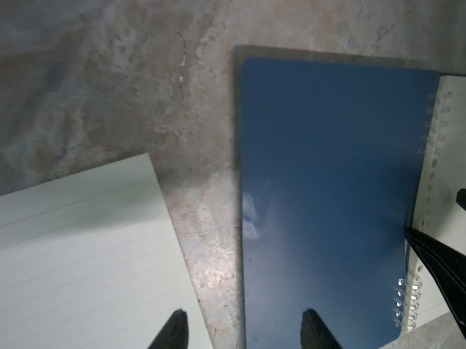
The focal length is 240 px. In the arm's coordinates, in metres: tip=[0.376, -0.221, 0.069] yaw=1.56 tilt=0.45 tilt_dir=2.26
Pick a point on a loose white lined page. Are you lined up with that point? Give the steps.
Loose white lined page: pixel (31, 278)
Spot straight below the gripper: (211, 250)
Gap right in the picture ≈ -0.090 m
Gap up in the picture ≈ 0.000 m
Picture right, in the arm's axes = (cos(yaw), sin(yaw)) = (cos(1.56), sin(1.56)) = (0.011, 1.000)
Picture up, in the arm's axes = (-sin(yaw), cos(yaw)) = (-1.000, 0.011)
Move = gap right × picture right + gap up × picture up = -0.090 × (0.011, 1.000) + 0.000 × (-1.000, 0.011) = (-0.001, -0.090) m
New position = tip + move = (0.376, -0.221) + (-0.001, -0.090) = (0.375, -0.311) m
Length of the move = √((-0.001)² + (-0.090)²) = 0.090 m
Lined up (within 0.02 m)? 0.090 ≥ 0.02, so no
